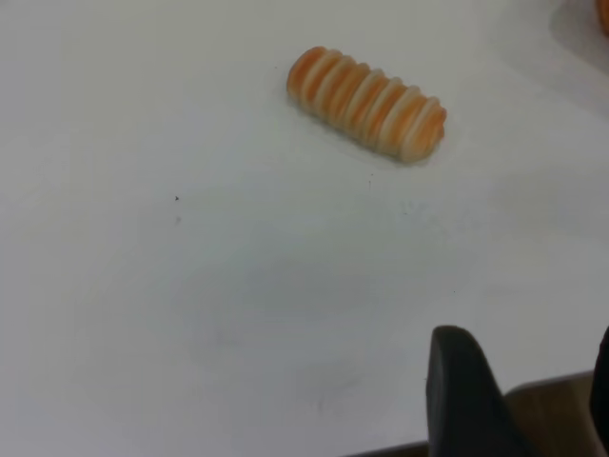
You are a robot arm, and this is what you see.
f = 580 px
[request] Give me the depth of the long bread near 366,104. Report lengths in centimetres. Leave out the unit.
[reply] 48.7
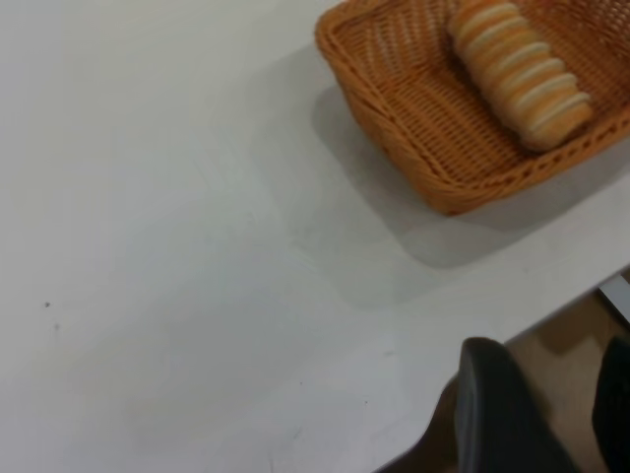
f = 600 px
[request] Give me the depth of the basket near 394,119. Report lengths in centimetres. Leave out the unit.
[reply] 43.0
